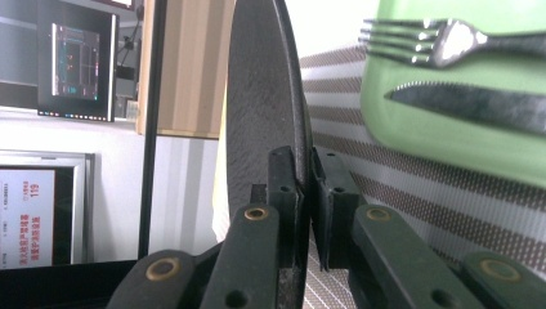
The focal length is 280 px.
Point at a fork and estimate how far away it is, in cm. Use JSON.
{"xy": [433, 41], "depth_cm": 14.8}
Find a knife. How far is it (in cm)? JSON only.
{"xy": [510, 110], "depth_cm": 11.7}
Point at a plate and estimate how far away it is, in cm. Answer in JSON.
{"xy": [502, 152], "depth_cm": 11.8}
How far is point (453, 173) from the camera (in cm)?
13.9
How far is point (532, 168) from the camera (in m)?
0.107
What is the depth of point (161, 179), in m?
1.412
